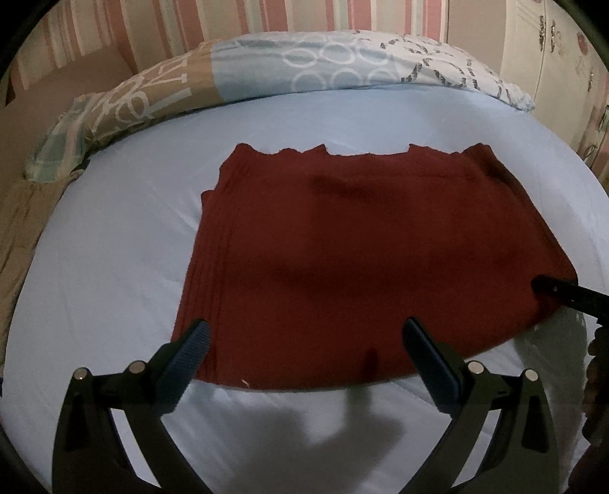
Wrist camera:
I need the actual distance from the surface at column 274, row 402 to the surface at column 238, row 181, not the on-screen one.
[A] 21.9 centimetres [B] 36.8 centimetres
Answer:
A
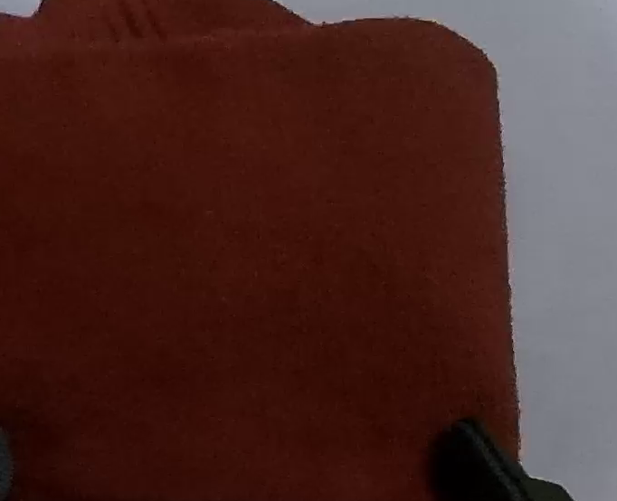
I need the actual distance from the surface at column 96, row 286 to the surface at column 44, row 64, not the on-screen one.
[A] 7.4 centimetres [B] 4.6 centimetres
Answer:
A
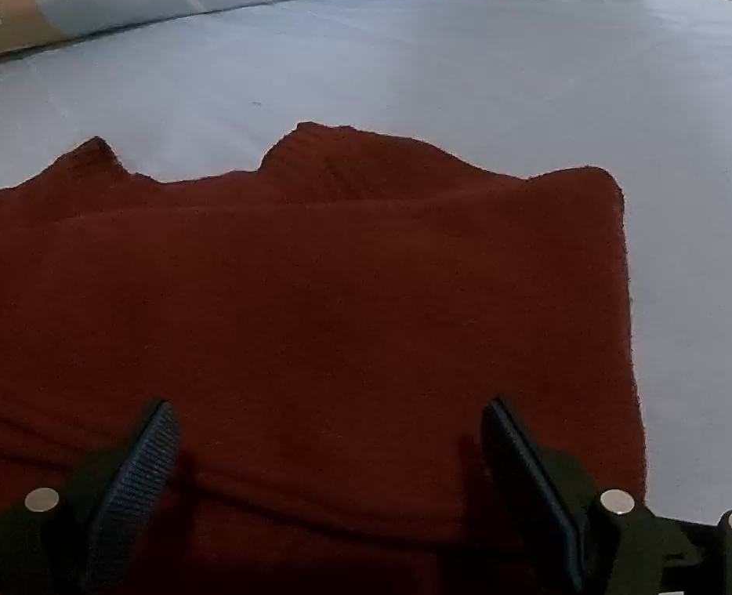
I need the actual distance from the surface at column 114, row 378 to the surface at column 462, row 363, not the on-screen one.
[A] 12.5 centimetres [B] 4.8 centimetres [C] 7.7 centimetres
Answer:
A
